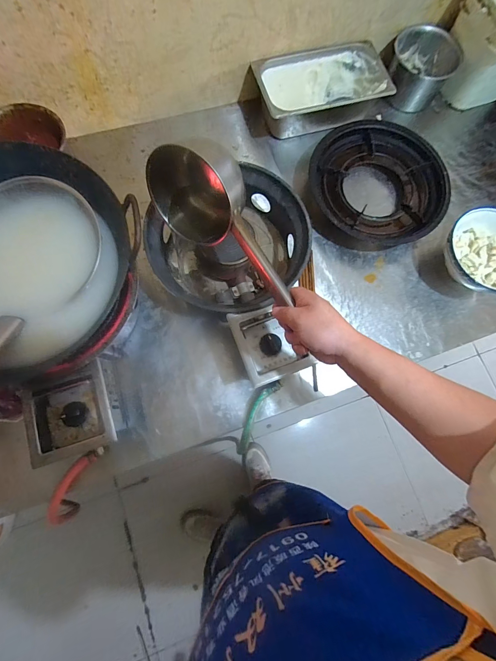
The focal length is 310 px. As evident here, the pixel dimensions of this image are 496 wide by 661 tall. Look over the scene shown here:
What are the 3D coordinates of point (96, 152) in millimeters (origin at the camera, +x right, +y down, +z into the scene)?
(-372, -438, 754)

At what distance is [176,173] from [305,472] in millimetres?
1268

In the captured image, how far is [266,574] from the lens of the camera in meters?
0.329

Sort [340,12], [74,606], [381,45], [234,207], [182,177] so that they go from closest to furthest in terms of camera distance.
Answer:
[234,207], [182,177], [340,12], [381,45], [74,606]

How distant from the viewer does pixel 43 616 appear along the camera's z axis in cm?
111.6

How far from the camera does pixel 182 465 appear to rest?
4.264 ft

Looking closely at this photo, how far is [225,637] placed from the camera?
29.8 cm

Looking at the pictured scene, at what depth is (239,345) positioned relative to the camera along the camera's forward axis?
1.829ft

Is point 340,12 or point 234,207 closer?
point 234,207

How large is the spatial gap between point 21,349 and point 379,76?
983 mm

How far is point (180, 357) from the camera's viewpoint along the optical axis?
2.140ft

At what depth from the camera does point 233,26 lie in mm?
641

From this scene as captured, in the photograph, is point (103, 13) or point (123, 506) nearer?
point (103, 13)

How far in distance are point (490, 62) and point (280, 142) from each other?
51.0cm

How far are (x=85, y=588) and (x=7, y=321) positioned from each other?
1198 mm

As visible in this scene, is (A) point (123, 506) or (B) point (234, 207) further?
(A) point (123, 506)

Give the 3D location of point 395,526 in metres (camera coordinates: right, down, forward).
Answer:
(0.622, 0.827, 1.298)

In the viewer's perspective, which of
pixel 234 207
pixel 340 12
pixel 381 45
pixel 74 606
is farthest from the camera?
pixel 74 606

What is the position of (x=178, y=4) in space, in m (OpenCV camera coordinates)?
(-0.133, -0.624, 0.588)

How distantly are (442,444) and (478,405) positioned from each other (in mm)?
59

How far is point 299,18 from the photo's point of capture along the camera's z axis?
0.674 meters

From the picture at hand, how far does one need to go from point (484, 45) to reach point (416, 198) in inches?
14.46

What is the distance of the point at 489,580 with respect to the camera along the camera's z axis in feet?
0.704
